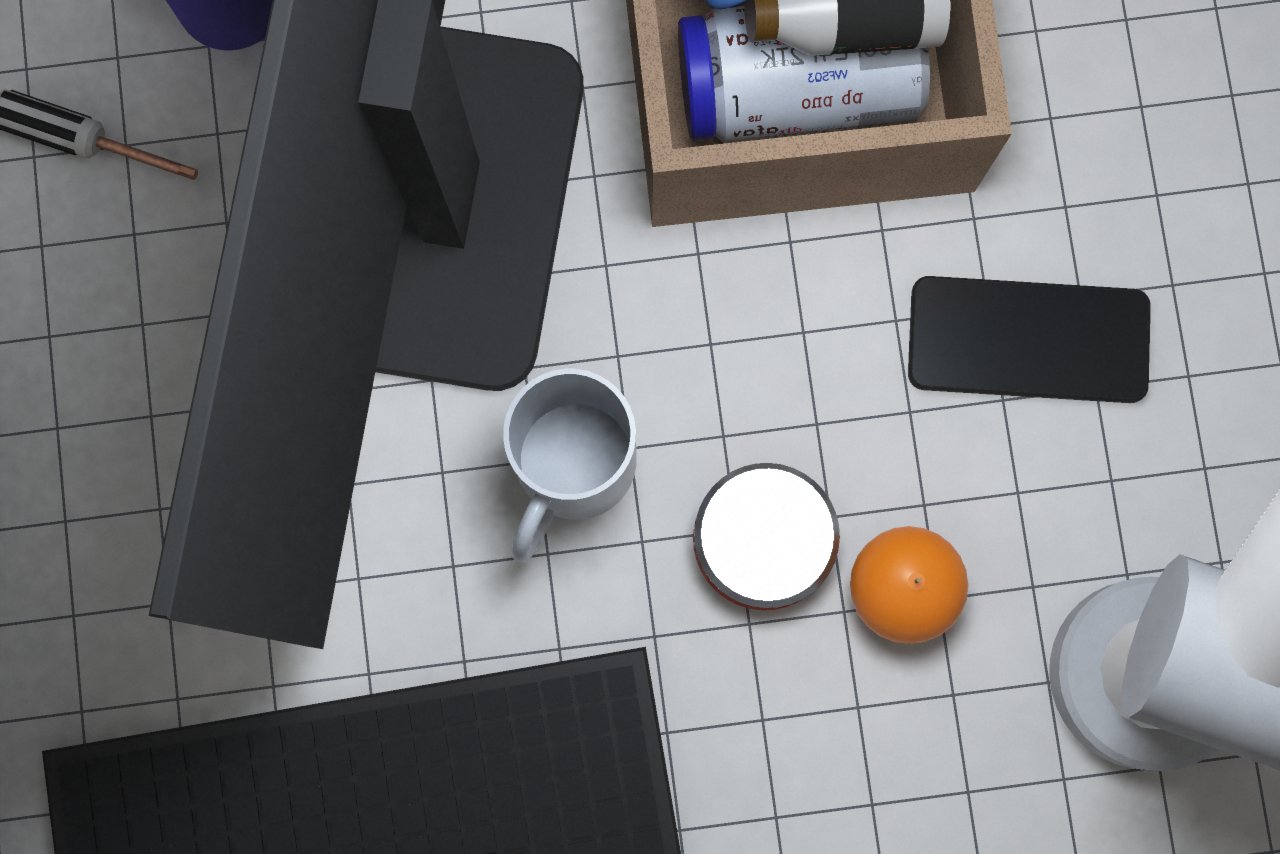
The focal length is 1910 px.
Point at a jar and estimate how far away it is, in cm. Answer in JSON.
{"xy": [789, 84], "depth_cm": 110.6}
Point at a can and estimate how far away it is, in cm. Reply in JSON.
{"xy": [766, 536], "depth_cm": 110.9}
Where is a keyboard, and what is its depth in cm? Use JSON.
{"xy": [390, 773], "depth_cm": 111.0}
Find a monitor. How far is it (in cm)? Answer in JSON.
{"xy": [327, 278], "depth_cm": 89.7}
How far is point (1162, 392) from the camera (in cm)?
115.7
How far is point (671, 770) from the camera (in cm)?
112.4
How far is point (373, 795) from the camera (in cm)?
110.6
